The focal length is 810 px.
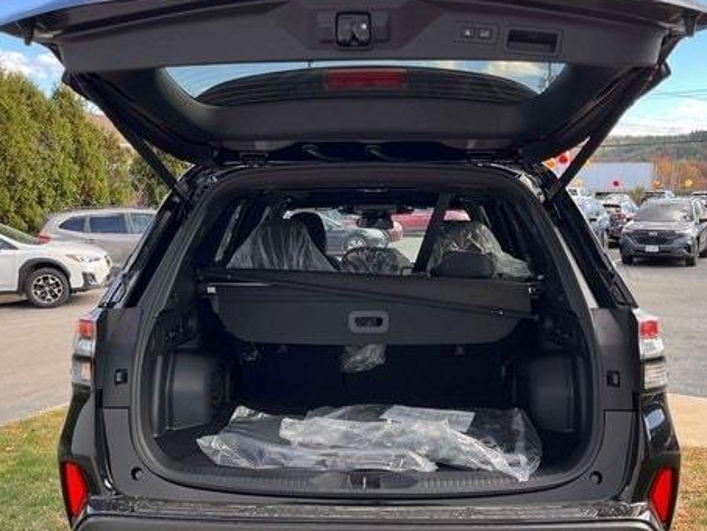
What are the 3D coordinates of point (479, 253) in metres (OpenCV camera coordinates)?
(0.55, -0.05, 3.47)

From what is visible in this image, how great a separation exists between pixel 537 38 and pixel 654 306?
33.8 feet

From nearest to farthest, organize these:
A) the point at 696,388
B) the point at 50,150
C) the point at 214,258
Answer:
1. the point at 214,258
2. the point at 696,388
3. the point at 50,150

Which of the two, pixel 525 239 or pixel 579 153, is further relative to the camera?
pixel 525 239

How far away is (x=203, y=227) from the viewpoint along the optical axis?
297 centimetres

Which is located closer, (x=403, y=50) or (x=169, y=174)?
(x=403, y=50)

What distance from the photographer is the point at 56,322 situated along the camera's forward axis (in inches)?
428

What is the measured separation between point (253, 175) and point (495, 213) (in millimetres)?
1692

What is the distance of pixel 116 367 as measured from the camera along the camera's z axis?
252 cm

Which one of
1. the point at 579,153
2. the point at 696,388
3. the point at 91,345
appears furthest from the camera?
the point at 696,388

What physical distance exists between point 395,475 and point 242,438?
70 cm

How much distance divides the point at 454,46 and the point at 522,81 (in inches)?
24.8

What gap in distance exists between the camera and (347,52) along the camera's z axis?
7.06ft

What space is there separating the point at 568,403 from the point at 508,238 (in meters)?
1.48

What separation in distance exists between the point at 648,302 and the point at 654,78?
10.4 metres

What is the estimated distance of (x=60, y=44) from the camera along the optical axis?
2288 millimetres

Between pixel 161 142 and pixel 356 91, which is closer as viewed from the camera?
pixel 356 91

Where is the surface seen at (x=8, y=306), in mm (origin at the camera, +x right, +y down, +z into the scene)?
(-5433, 653, 12774)

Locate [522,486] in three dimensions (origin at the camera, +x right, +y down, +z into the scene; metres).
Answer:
(0.49, 0.64, 2.32)

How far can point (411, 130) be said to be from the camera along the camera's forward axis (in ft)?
9.17

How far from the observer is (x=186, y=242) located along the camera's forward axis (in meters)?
2.79

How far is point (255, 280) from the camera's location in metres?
3.33

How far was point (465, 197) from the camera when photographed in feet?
13.0
